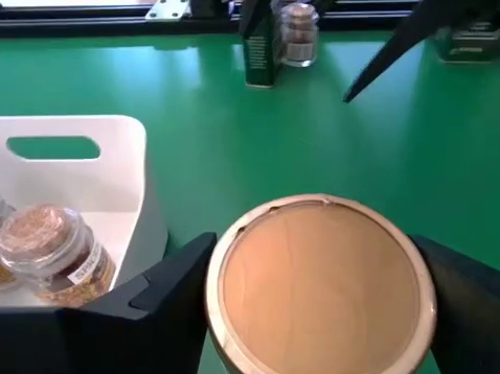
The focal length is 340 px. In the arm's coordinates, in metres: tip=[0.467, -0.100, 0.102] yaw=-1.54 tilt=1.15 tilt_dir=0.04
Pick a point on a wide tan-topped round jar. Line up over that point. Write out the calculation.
Wide tan-topped round jar: at (320, 281)
Spot straight below the gripper: (301, 250)
Gap right in the image ≈ 0.002 m
Gap up in the image ≈ -0.019 m
Image right, in the arm's axes = (cos(yaw), sin(yaw)) = (cos(-1.54), sin(-1.54)) = (0.031, -1.000)
Image up, in the arm's axes = (-sin(yaw), cos(yaw)) = (1.000, 0.031)
Move = gap right × image right + gap up × image up = 0.002 × (0.031, -1.000) + (-0.019) × (1.000, 0.031) = (-0.019, -0.003) m
Goal = tip + move = (0.467, -0.100) + (-0.019, -0.003) = (0.448, -0.103) m
Length of the move = √((-0.019)² + (-0.003)²) = 0.019 m
Lined up before moving (within 0.02 m)? 0.019 < 0.02, so yes
